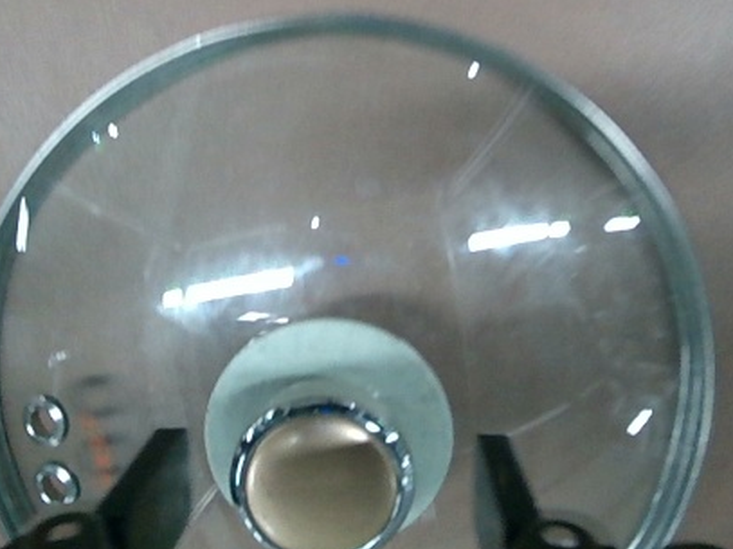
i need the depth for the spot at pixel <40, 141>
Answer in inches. 8.7
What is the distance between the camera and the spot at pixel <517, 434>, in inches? 9.5
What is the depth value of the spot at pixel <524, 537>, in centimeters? 11.8
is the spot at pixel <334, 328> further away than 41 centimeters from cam Nope
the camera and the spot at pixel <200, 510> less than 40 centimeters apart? Yep
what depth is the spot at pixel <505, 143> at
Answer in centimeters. 22.0
